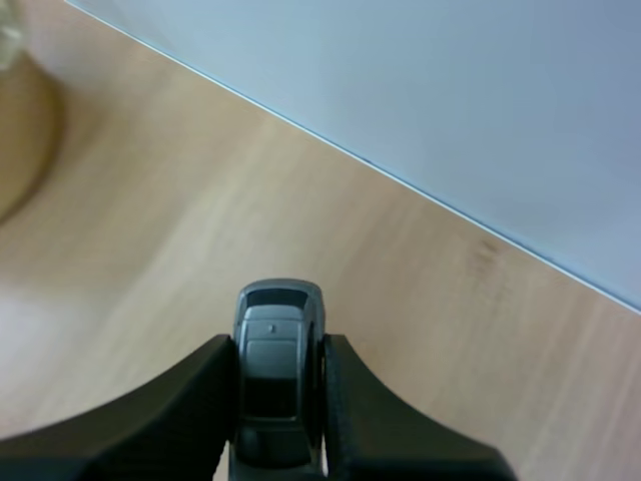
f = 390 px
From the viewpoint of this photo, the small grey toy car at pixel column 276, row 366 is 10 cm away.
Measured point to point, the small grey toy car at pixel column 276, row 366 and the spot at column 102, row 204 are 16 cm apart.
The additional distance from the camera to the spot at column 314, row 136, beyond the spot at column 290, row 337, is 10 cm.
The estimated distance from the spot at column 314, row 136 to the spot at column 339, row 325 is 10 cm.
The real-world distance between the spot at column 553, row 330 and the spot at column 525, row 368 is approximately 2 cm.
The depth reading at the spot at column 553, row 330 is 16 cm.
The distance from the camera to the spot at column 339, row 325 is 18 cm.
